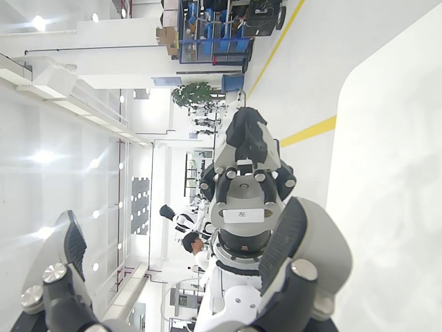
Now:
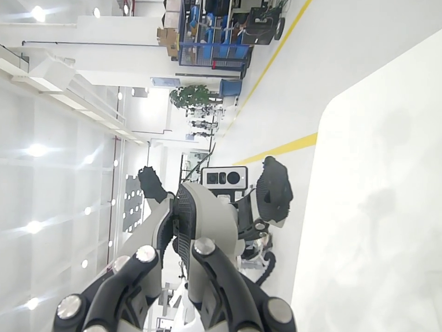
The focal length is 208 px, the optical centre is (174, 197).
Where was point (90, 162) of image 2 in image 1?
[96, 166]
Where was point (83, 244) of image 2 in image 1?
[93, 247]
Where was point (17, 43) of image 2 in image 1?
[20, 53]
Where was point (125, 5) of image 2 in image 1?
[122, 9]
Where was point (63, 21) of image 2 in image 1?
[63, 29]
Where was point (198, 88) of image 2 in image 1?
[200, 86]
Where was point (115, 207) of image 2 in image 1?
[123, 209]
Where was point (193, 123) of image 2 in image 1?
[196, 122]
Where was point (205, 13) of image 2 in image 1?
[203, 9]
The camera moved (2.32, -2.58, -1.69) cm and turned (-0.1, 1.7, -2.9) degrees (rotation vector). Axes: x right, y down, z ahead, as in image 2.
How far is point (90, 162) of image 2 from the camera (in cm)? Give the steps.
Same point in image 1: (96, 166)
Lens distortion: small
With the camera's turn undone = (96, 166) rotated by (0.1, -1.7, 2.9) degrees = (91, 161)
Shift in x = 91 - 90 = 1 px, too small to triangulate
Depth by eye ≈ 721.4 cm
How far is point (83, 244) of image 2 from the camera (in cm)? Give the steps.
Same point in image 1: (93, 247)
Lens distortion: small
With the camera's turn undone = (93, 247) rotated by (0.1, -1.7, 2.9) degrees = (83, 243)
Shift in y = 243 - 244 = -1 px, too small to triangulate
Depth by eye ≈ 700.2 cm
